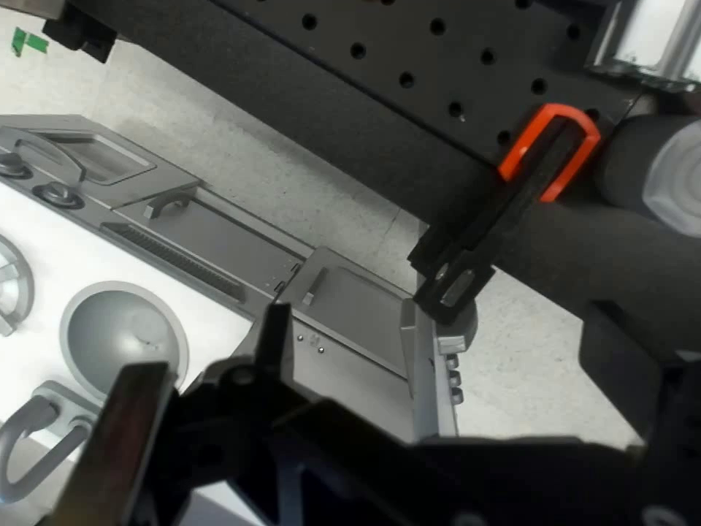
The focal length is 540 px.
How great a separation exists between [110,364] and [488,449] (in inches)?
26.12

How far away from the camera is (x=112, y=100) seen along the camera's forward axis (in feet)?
3.337

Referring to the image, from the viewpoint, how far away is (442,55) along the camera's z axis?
0.246m

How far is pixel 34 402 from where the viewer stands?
596 millimetres

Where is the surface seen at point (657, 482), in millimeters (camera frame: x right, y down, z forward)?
(43, 31, 75)

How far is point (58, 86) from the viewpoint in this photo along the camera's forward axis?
3.363ft

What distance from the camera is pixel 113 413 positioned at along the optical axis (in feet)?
0.325

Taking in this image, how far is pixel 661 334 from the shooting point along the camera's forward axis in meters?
0.277

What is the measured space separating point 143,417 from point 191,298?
21.00 inches

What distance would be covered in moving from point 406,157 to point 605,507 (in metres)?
0.210

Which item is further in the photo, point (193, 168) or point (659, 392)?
point (193, 168)

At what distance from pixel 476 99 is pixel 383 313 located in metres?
0.601

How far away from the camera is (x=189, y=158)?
3.370 ft

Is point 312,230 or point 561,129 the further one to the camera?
point 312,230

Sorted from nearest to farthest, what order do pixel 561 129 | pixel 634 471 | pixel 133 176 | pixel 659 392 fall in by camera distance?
1. pixel 634 471
2. pixel 659 392
3. pixel 561 129
4. pixel 133 176

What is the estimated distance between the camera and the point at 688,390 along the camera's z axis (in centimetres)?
10.7

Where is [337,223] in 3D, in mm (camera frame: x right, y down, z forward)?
(-25, -76, 1025)
